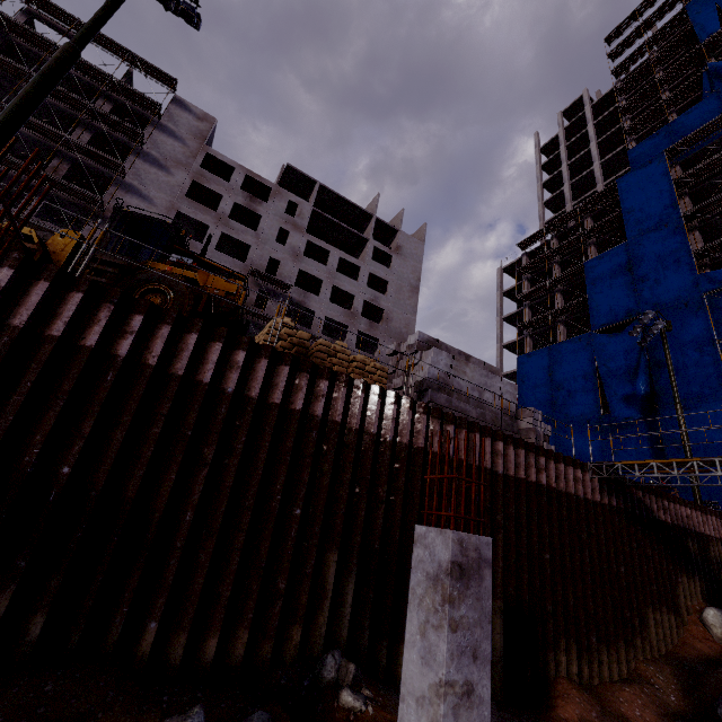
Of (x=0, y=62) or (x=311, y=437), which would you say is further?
(x=0, y=62)

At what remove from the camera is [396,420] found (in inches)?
369

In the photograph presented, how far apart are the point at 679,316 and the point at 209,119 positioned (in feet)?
152

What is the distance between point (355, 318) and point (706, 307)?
29.0 metres

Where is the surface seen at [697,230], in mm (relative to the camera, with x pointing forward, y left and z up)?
(30094, -28072, 10862)

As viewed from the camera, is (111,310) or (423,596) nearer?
(423,596)

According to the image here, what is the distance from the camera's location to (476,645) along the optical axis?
11.5ft

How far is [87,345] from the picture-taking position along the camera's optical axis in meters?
6.33

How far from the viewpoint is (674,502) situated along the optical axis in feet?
51.0

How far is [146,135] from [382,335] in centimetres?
2957

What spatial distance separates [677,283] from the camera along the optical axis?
93.0 ft

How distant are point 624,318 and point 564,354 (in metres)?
5.69

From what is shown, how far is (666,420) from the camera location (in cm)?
2595

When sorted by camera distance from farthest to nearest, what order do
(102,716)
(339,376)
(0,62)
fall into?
(0,62), (339,376), (102,716)

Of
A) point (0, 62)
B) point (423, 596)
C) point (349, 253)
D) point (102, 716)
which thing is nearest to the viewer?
point (423, 596)

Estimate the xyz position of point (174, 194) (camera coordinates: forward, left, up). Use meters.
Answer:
(33.06, 17.10, 15.24)

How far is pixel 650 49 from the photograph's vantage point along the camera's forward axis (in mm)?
45094

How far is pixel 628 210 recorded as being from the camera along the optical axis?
3409 cm

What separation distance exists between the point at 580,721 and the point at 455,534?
908 cm

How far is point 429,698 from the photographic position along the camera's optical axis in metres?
3.31

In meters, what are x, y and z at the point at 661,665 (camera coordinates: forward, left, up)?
(11.36, -9.46, -9.57)

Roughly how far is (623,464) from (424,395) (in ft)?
23.6

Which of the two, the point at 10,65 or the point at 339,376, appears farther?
the point at 10,65
